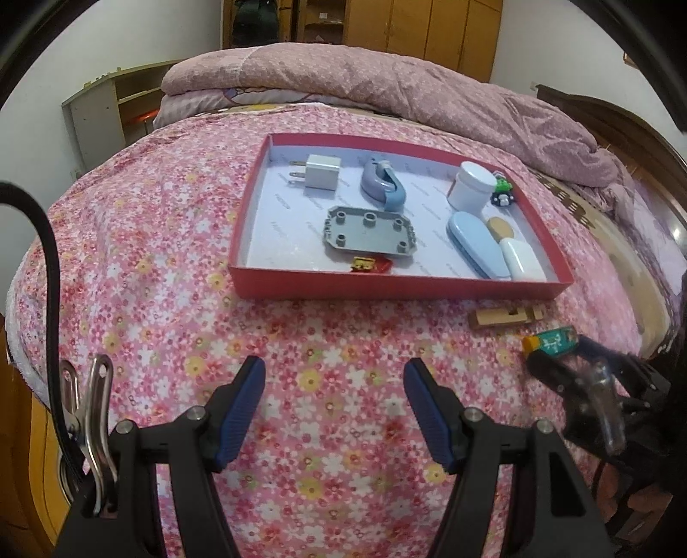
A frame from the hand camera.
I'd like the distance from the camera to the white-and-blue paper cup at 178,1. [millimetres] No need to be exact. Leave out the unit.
not found
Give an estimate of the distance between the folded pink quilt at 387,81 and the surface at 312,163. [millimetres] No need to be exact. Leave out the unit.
587
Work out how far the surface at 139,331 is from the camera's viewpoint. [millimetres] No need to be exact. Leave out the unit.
139
